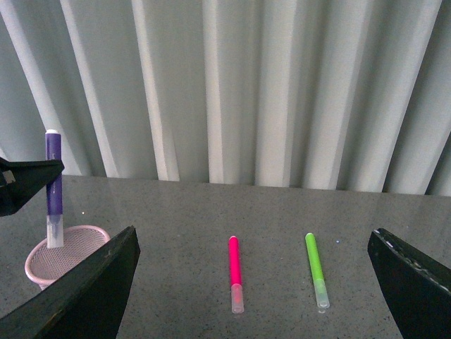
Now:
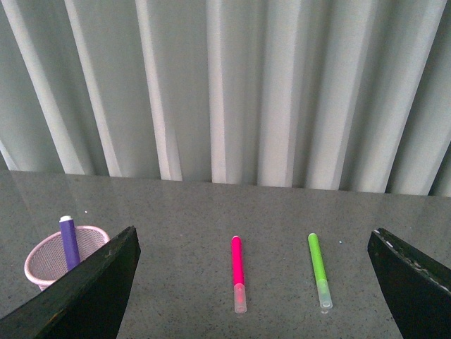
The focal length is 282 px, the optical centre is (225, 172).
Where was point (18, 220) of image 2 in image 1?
[15, 222]
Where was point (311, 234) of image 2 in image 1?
[308, 234]
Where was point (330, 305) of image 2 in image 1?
[327, 305]
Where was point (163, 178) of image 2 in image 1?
[160, 178]
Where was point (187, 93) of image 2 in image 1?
[184, 94]
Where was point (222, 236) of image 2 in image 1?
[219, 236]
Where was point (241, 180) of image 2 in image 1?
[238, 180]
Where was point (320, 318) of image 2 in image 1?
[317, 318]
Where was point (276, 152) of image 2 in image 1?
[273, 152]
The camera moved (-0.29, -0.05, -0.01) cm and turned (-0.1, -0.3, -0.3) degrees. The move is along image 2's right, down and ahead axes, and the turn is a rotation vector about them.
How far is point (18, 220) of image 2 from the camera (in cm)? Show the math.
In image 1: (15, 222)
Lens distortion: small
Corrected for the turn = (15, 222) rotated by (0.1, 0.3, 0.3) degrees = (17, 220)
Shift in x = 17 - 18 = -1 px, too small to triangulate
Depth by eye ≈ 54.0 cm
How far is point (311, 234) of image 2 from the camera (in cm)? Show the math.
In image 1: (308, 234)
Lens distortion: small
Corrected for the turn = (308, 234) rotated by (0.1, 0.3, 0.3) degrees = (309, 234)
Shift in x = 309 - 311 = -2 px, too small to triangulate
Depth by eye ≈ 47.8 cm
